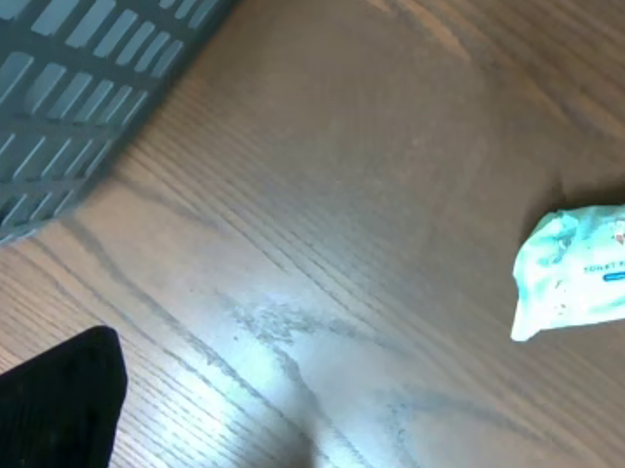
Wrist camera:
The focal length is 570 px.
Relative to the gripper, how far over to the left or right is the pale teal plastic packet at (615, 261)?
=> Right by 13.6 centimeters
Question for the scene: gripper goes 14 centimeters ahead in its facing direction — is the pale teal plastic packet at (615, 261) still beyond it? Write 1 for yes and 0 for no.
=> 1
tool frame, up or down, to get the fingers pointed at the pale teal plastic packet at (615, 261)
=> Down
